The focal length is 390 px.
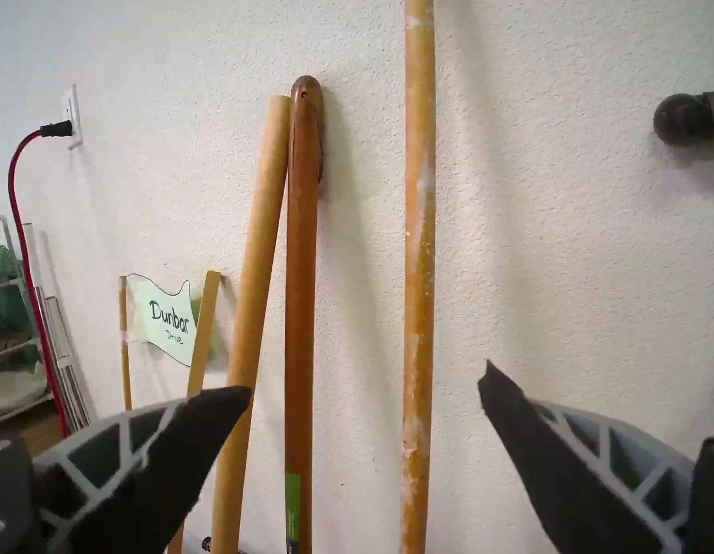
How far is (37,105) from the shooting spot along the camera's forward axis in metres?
0.77

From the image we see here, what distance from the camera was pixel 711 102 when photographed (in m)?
0.21

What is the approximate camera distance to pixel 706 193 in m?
0.26

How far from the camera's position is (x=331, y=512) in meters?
0.57

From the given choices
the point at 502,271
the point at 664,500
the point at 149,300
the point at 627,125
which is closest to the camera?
the point at 664,500

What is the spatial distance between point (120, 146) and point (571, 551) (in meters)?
0.77

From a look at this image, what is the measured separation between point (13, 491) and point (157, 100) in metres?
0.63

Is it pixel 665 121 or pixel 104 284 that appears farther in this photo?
pixel 104 284

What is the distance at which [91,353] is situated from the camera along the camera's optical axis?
2.943 feet

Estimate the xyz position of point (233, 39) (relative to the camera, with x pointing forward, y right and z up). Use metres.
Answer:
(0.456, -0.155, 0.299)

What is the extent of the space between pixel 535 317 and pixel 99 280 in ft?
2.73

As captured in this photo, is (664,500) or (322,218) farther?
(322,218)

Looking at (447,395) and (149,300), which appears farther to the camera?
(149,300)

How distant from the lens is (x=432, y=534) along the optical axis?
1.583 ft

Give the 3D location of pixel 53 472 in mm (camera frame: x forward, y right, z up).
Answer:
(62, -59, -37)

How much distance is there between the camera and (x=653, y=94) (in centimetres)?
26.6

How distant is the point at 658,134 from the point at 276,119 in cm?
34.7

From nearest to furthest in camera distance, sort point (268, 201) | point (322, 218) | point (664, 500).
point (664, 500), point (268, 201), point (322, 218)

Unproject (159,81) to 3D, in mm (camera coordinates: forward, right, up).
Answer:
(540, -295, 293)

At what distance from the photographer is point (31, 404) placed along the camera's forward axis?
1.00m

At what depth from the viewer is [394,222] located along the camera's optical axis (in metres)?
0.41

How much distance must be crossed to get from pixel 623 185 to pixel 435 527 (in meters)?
0.47

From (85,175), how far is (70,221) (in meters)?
0.14
